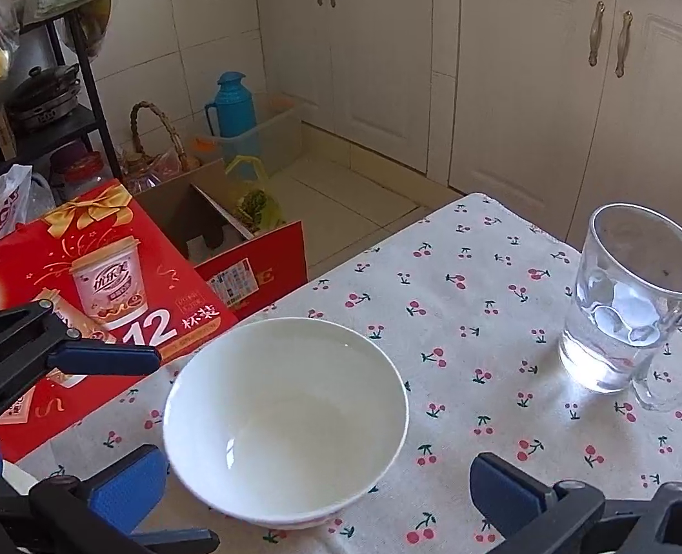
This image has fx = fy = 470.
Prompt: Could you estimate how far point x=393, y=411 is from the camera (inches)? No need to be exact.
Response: About 8 in.

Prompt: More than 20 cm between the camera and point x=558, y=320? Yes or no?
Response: Yes.

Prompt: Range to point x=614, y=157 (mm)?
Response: About 883 mm.

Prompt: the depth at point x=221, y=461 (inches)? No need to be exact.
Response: About 9 in.

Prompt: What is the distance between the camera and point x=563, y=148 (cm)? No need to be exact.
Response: About 98 cm.

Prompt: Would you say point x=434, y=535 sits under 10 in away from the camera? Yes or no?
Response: Yes.

